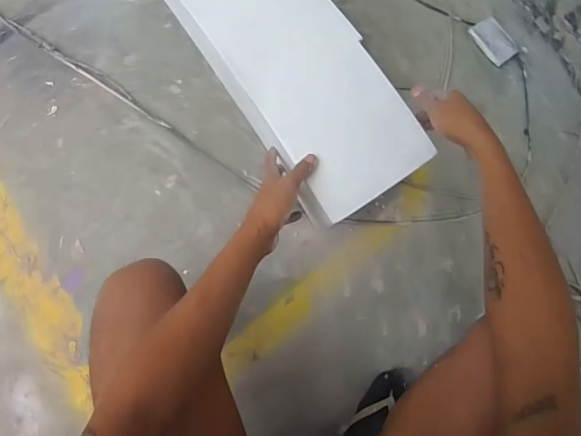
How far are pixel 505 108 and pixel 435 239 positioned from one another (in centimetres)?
36.7

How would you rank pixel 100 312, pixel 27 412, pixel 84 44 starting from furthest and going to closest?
1. pixel 84 44
2. pixel 27 412
3. pixel 100 312

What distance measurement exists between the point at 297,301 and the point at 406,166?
1.033 feet

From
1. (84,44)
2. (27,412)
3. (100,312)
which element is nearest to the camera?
(100,312)

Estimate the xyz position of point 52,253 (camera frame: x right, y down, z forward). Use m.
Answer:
(-0.435, 0.074, 0.689)

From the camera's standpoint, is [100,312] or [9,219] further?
[9,219]

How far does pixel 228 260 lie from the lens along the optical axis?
0.451 metres

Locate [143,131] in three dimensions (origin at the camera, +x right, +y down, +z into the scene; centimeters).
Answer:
(-27.7, -16.4, 75.3)

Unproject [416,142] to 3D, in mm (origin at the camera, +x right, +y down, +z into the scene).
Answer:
(180, -99, 565)

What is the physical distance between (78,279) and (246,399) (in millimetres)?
377

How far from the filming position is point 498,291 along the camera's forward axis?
1.173 feet

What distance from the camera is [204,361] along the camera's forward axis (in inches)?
16.43

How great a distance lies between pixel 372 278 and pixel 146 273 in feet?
1.431

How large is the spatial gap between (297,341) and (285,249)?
0.166 meters

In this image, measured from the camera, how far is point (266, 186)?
1.759ft

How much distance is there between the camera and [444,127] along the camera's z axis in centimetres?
50.4

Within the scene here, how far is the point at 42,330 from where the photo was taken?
0.661 meters

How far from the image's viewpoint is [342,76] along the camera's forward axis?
0.562 meters

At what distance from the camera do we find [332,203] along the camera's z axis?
55.0 cm

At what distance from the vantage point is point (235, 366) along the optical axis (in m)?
0.710

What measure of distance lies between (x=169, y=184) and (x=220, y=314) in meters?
0.380
